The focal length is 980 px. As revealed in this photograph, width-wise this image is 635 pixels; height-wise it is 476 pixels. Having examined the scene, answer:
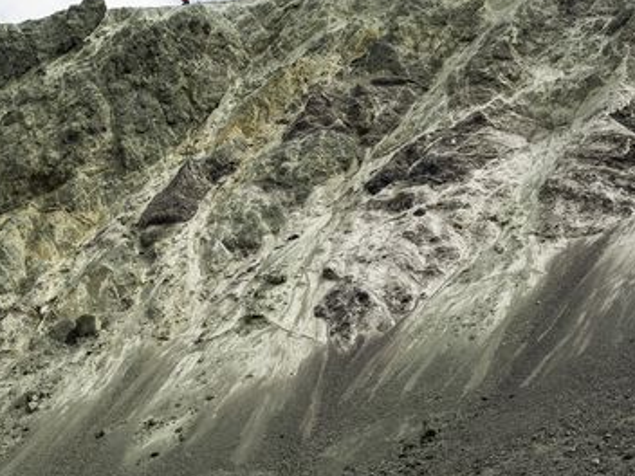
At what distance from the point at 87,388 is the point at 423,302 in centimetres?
1198

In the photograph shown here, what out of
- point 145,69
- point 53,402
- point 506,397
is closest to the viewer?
point 506,397

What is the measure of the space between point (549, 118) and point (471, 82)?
156 inches

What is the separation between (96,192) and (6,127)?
646 centimetres

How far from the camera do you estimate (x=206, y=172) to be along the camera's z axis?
44191 millimetres

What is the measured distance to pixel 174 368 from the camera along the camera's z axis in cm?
3330

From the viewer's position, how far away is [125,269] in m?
40.0

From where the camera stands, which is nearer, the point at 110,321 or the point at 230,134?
the point at 110,321

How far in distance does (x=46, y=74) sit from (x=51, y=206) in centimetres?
928

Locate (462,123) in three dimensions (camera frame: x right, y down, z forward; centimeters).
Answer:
(567, -453, 3915)

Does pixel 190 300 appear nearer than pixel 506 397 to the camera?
No

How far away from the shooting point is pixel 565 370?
2617cm

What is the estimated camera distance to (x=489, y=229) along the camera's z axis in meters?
34.4

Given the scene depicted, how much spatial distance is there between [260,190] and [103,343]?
9771 mm

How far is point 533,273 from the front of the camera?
3150 centimetres

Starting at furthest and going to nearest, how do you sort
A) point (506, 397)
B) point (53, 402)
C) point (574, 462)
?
point (53, 402), point (506, 397), point (574, 462)

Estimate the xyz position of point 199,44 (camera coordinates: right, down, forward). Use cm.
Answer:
(-617, -1014, 5041)

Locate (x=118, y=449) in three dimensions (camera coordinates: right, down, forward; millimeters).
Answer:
(-6058, 6433, 29504)

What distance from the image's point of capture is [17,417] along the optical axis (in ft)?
110

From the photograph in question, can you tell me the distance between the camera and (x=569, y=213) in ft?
110

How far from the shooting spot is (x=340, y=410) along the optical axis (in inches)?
1118

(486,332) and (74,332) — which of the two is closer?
(486,332)

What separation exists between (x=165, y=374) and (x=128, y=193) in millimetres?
14689
